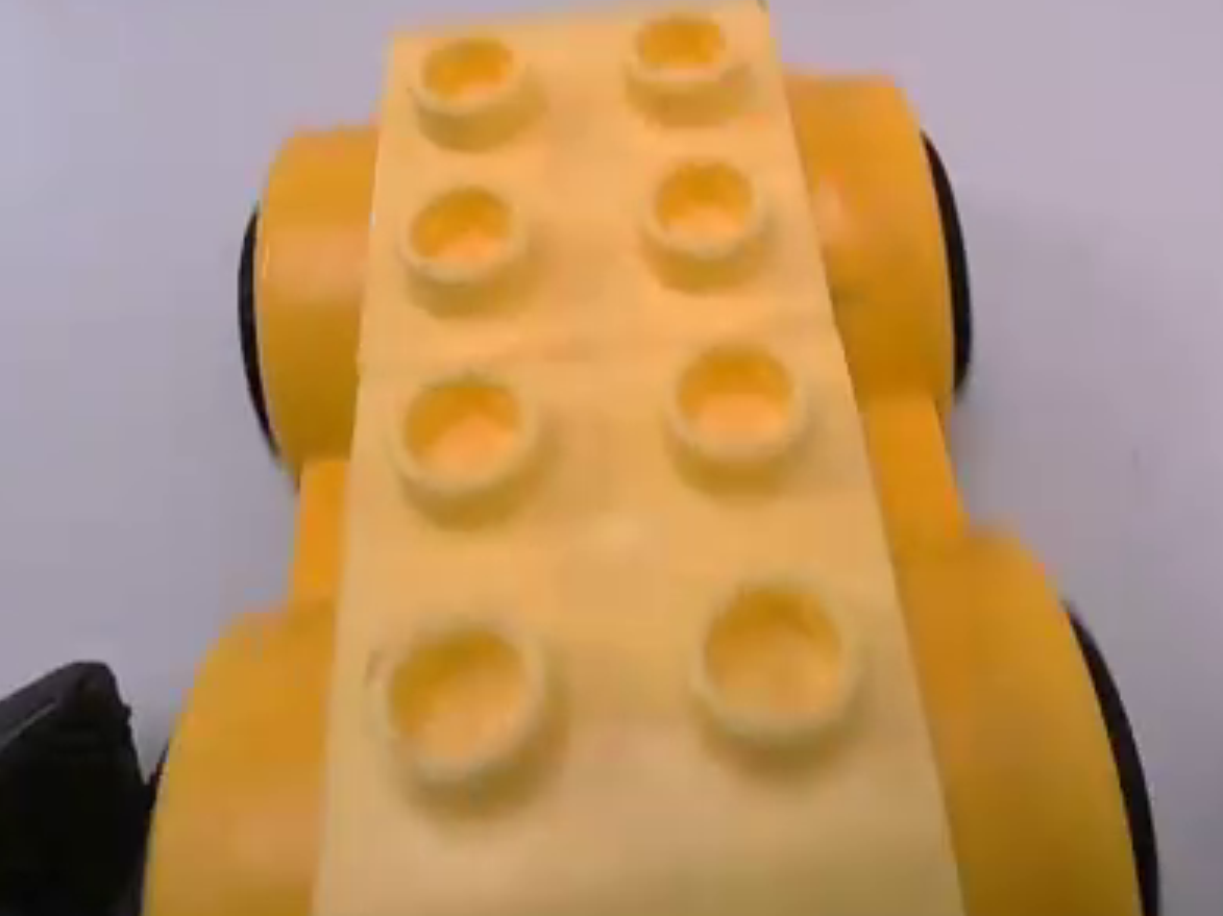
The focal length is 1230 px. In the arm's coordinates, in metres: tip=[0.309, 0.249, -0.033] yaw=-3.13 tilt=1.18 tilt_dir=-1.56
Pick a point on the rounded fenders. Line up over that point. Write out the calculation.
Rounded fenders: pixel (1030, 748)
Where the gripper would land: (731, 726)
Offset right in the image ≈ 0.018 m
Offset up in the image ≈ -0.010 m
Image right, in the arm's axes = (cos(yaw), sin(yaw)) = (cos(-3.13), sin(-3.13)) = (-1.000, -0.012)
Image up, in the arm's axes = (-sin(yaw), cos(yaw)) = (0.012, -1.000)
Move = offset right × image right + offset up × image up = 0.018 × (-1.000, -0.012) + (-0.010) × (0.012, -1.000) = (-0.018, 0.010) m
Goal = tip + move = (0.309, 0.249) + (-0.018, 0.010) = (0.291, 0.259) m
Distance to move = √((-0.018)² + 0.010²) = 0.021 m
Lined up to begin with (within 0.02 m)? 0.021 ≥ 0.02, so no
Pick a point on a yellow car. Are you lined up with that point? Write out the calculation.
Yellow car: pixel (630, 861)
Where the gripper would land: (731, 726)
Offset right in the image ≈ -0.005 m
Offset up in the image ≈ -0.018 m
Image right, in the arm's axes = (cos(yaw), sin(yaw)) = (cos(-3.13), sin(-3.13)) = (-1.000, -0.012)
Image up, in the arm's axes = (-sin(yaw), cos(yaw)) = (0.012, -1.000)
Move = offset right × image right + offset up × image up = -0.005 × (-1.000, -0.012) + (-0.018) × (0.012, -1.000) = (0.005, 0.018) m
Goal = tip + move = (0.309, 0.249) + (0.005, 0.018) = (0.314, 0.267) m
Distance to move = √(0.005² + 0.018²) = 0.019 m
Lined up (within 0.02 m)? 0.019 < 0.02, so yes
